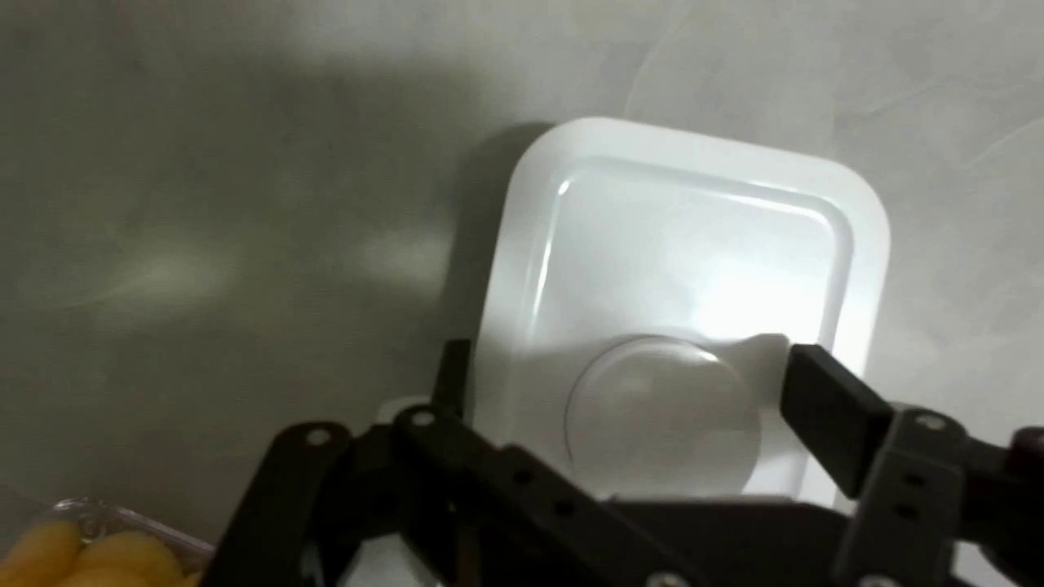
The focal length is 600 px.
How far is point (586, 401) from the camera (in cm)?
16.5
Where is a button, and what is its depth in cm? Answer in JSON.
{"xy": [664, 417], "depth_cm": 16.5}
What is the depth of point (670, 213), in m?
0.166
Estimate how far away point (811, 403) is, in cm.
14.8
